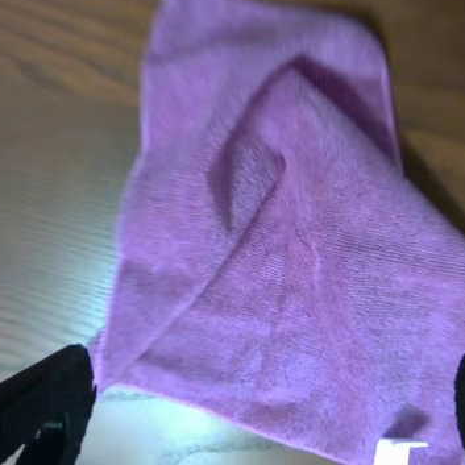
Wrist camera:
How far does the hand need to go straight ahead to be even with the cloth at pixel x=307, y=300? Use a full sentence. Only counting the approach direction, the cloth at pixel x=307, y=300 is forward of the fingertip plane by 14.1 cm.
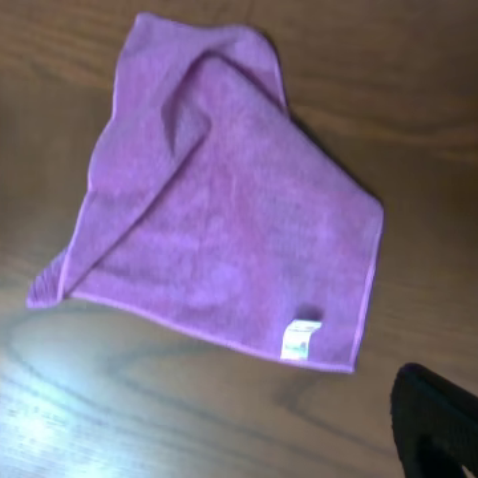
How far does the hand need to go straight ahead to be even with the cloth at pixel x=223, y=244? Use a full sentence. Only counting the approach direction, the cloth at pixel x=223, y=244 is forward of the fingertip plane by 23.7 cm.
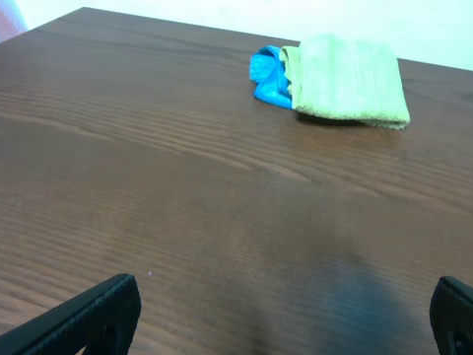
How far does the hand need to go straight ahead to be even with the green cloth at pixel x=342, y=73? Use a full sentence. Only counting the approach direction, the green cloth at pixel x=342, y=73 is forward of the fingertip plane by 32.7 cm.
